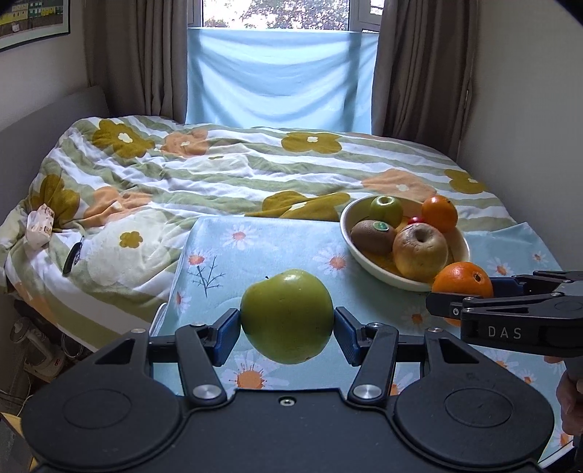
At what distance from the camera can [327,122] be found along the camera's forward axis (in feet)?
4.935

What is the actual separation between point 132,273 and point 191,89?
1.328 meters

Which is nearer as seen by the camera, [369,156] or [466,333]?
[466,333]

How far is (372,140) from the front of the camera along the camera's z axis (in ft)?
3.767

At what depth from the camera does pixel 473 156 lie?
116.0cm

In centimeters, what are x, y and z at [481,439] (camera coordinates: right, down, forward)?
(4.1, 4.0, 3.6)

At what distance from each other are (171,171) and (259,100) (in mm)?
817

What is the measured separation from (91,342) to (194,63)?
1528 millimetres

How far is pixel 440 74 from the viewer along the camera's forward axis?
108.5 centimetres

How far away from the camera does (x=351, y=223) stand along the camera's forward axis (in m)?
0.387

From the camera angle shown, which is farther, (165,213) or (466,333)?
(165,213)

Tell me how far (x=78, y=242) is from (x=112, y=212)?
0.519ft

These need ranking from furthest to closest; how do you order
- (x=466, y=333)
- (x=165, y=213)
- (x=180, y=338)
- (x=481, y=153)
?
(x=481, y=153) → (x=165, y=213) → (x=466, y=333) → (x=180, y=338)

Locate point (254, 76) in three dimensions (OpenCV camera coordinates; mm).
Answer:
(-192, -1024, 1330)

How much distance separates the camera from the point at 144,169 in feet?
3.066

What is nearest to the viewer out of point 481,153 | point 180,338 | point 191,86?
point 180,338

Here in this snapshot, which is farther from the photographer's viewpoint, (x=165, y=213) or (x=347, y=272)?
(x=165, y=213)

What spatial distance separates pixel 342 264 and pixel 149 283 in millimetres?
453

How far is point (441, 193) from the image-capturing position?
0.879m

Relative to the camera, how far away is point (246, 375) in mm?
238

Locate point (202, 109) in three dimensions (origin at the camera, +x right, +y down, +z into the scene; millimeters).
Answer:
(-523, -885, 1460)

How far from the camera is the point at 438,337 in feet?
0.288

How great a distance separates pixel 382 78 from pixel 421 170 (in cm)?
62.7
